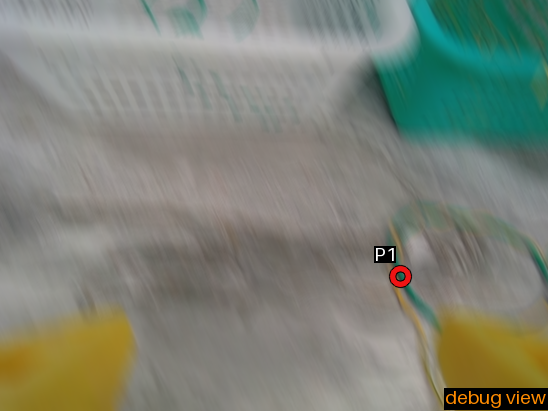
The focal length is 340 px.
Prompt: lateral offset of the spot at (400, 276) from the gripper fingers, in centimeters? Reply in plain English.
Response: 8.0 centimeters to the right or so.

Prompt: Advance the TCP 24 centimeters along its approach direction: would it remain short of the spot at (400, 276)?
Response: no

